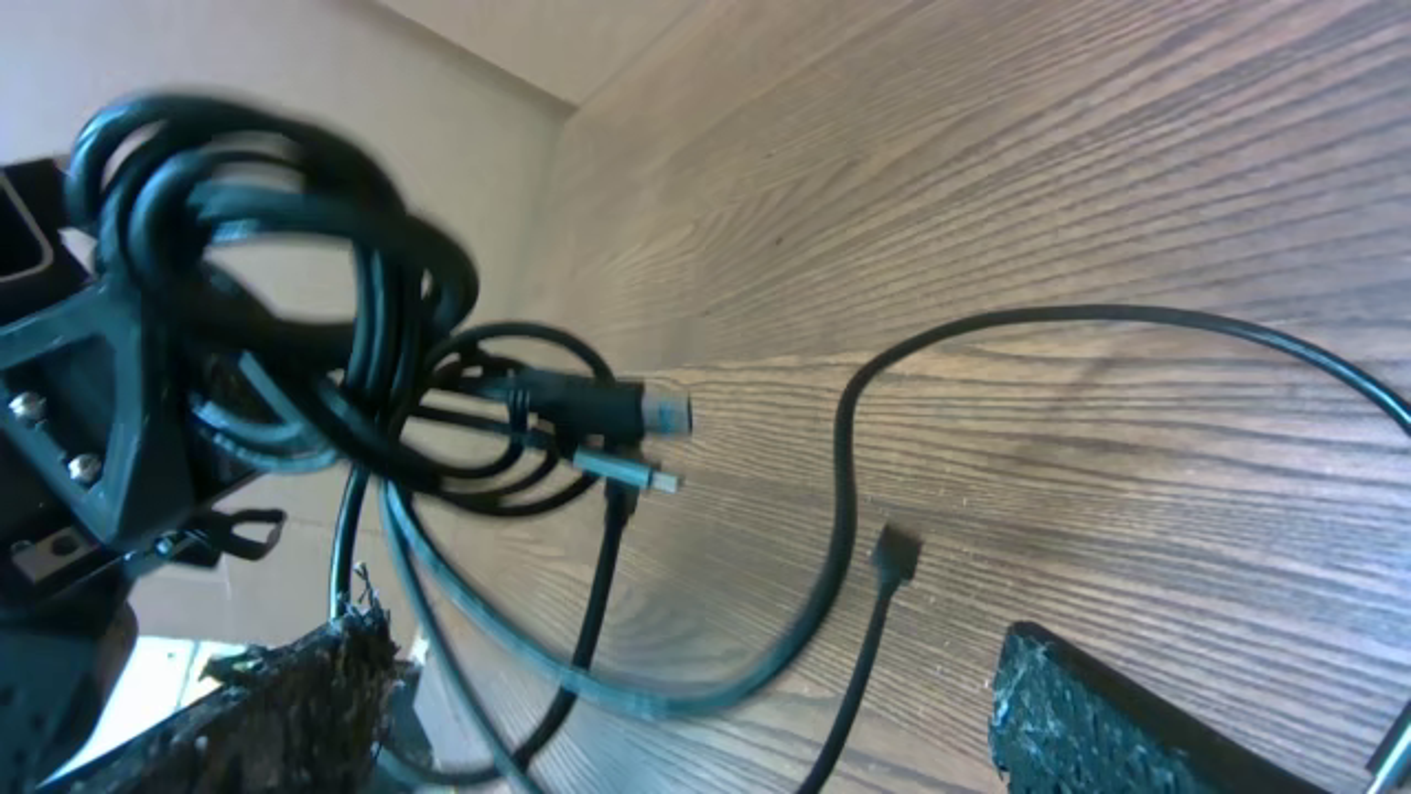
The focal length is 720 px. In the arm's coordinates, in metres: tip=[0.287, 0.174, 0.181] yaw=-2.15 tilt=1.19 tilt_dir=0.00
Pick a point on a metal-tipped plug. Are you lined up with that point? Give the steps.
Metal-tipped plug: at (644, 481)
Going straight down, the gripper lands at: (1266, 708)
Gap right in the picture ≈ -0.060 m
Gap up in the picture ≈ 0.046 m
Picture right, in the arm's axes = (cos(yaw), sin(yaw)) = (cos(-2.15), sin(-2.15)) = (-0.547, -0.837)
Picture up, in the arm's axes = (-sin(yaw), cos(yaw)) = (0.837, -0.547)
Move = gap right * picture right + gap up * picture up = -0.060 * (-0.547, -0.837) + 0.046 * (0.837, -0.547) = (0.071, 0.025) m
New position = tip + move = (0.287, 0.174) + (0.071, 0.025) = (0.358, 0.199) m
Length of the move = sqrt(0.071^2 + 0.025^2) = 0.075 m
Lined up (within 0.02 m)? 0.075 >= 0.02, so no
